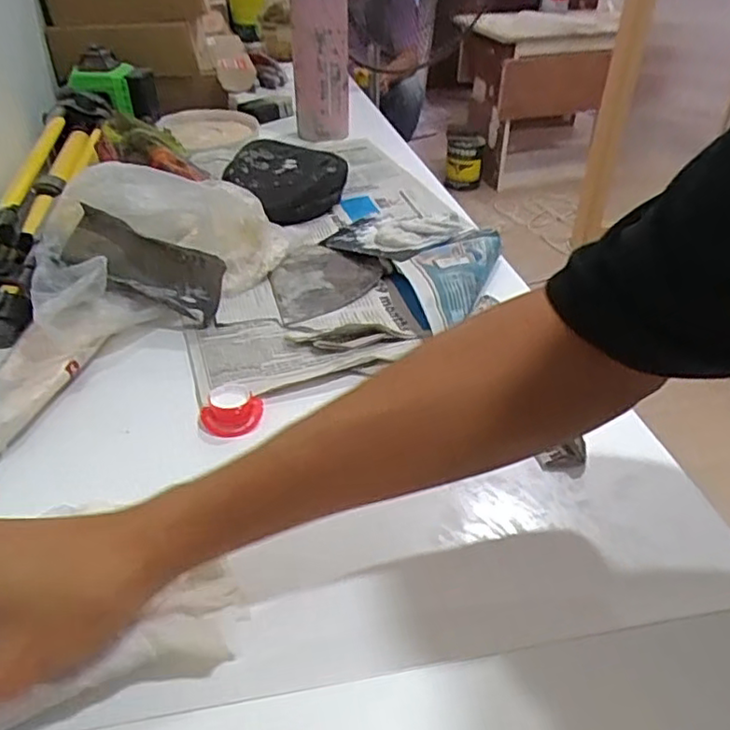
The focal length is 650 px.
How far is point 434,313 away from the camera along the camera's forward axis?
54.3cm

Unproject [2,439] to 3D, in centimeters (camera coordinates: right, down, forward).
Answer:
(-23.7, 4.9, 42.1)

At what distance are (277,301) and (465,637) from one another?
0.346 meters

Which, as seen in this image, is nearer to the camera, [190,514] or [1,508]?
[190,514]

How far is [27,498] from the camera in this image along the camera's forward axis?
1.544ft

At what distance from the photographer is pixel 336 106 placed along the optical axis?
0.947 m

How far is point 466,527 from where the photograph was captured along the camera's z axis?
387 millimetres

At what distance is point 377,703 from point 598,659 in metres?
0.105

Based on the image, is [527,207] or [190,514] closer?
[190,514]

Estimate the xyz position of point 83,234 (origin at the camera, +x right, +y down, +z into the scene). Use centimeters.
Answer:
(-24.1, -11.2, 55.2)

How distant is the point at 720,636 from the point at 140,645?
0.273 metres

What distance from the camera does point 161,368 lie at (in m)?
0.524

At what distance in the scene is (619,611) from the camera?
12.95 inches

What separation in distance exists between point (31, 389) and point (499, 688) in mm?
361

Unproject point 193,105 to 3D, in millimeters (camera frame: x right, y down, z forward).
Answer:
(-261, -395, 983)

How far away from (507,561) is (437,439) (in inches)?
4.37

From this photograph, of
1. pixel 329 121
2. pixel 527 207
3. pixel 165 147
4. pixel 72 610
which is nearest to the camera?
pixel 72 610

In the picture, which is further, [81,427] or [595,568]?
[81,427]

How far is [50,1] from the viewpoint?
2.985 feet

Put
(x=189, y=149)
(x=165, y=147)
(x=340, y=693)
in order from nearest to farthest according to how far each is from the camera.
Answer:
(x=340, y=693), (x=165, y=147), (x=189, y=149)

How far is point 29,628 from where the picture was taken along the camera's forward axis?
0.256m

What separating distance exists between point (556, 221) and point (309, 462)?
2.623 m

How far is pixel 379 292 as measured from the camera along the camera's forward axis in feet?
1.917
